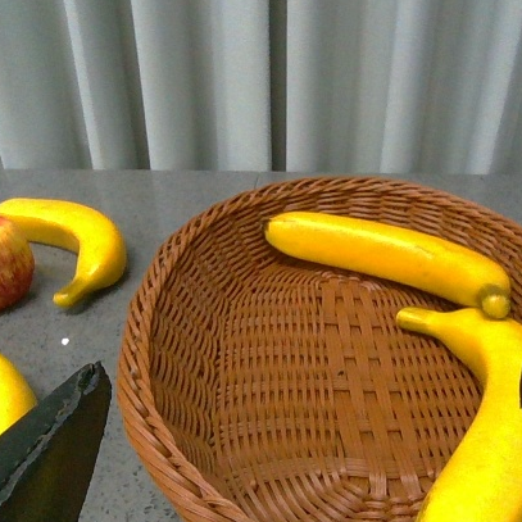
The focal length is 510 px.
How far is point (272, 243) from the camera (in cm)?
40.0
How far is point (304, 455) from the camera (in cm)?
26.1
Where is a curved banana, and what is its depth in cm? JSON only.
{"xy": [481, 444], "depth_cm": 22.5}
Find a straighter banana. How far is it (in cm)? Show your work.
Location: (386, 255)
Edges: (273, 218), (509, 292)
Span in the image = sqrt((509 - 273)^2 + (292 - 218)^2) = 247 px
Physical span: about 17.6 cm
Depth = focal length * physical span / span in the image = 510 * 17.6 / 247 = 36.3 cm
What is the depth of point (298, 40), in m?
0.582
